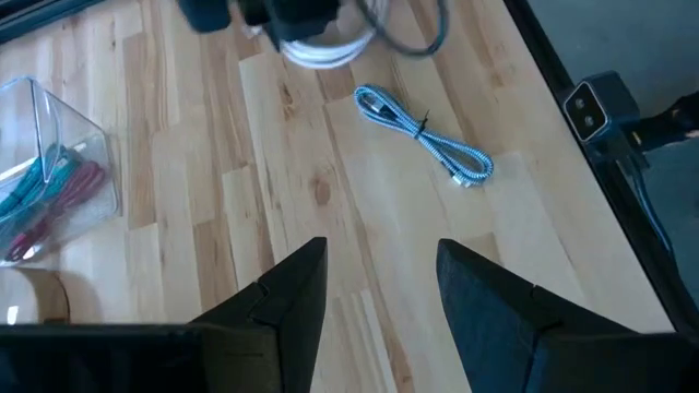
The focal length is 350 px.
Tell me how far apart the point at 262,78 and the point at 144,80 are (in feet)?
0.574

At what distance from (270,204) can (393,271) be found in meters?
0.150

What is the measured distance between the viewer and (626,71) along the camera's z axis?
1219 mm

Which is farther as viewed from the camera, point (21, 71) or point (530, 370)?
point (21, 71)

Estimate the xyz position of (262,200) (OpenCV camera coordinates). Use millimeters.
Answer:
(-97, 0, 386)

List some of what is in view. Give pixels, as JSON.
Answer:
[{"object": "braided cable", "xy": [425, 133]}]

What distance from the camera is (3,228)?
42.7 centimetres

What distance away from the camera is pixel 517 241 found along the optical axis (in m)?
0.321

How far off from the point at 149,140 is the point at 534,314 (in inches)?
19.15

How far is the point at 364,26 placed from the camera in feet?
1.381

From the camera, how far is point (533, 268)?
31.2 cm

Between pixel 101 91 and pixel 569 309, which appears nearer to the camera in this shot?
pixel 569 309

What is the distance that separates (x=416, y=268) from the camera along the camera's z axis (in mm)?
333

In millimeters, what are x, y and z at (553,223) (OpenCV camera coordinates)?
(182, 21, 319)

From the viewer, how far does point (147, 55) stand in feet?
1.587

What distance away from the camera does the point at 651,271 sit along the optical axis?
292 millimetres

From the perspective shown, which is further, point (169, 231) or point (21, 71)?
point (21, 71)

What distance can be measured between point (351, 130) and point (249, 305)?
335 mm
